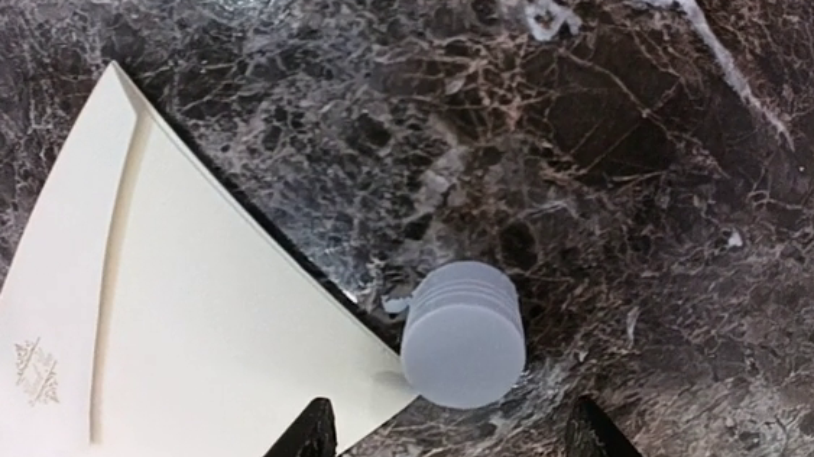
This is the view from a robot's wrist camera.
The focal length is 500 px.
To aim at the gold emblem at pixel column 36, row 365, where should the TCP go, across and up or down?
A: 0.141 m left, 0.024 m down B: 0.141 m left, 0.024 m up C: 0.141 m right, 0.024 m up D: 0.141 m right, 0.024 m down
A: 0.141 m left, 0.024 m down
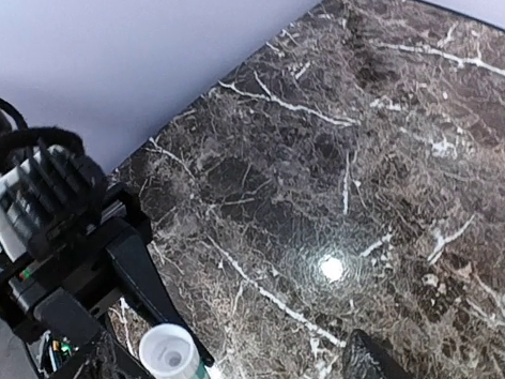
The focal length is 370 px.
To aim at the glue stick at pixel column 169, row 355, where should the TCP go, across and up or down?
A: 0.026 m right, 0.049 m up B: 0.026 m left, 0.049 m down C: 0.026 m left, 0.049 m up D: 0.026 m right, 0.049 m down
B: 0.026 m left, 0.049 m down
